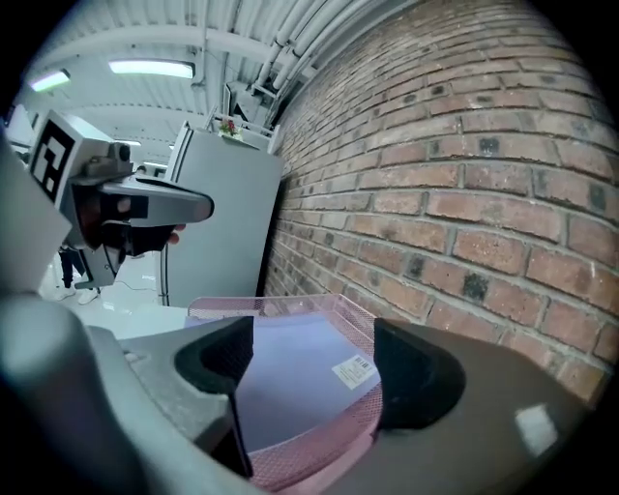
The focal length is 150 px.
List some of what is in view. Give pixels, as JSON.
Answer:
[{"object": "organizer", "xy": [329, 440]}, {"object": "notebook", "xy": [289, 372]}]

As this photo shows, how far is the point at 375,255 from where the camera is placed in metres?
0.306

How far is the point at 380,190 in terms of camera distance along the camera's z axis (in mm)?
311

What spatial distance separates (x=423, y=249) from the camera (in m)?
0.224

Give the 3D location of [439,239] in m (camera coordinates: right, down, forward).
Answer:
(0.217, -0.014, 0.201)

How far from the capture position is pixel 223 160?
1.870 ft

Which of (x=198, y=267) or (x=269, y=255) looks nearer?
(x=198, y=267)

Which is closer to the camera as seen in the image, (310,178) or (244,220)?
(310,178)

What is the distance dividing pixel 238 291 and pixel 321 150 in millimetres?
830

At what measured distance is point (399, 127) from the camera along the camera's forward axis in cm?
26.7

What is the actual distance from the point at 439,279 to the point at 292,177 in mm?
804

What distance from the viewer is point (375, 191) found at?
12.72 inches

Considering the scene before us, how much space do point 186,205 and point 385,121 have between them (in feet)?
1.581

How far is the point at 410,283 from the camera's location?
0.772ft

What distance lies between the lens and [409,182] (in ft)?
0.830

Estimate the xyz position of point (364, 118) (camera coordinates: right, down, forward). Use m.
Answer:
(0.172, -0.415, 0.367)

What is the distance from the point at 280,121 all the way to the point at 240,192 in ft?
5.032

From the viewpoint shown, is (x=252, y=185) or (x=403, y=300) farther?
(x=252, y=185)
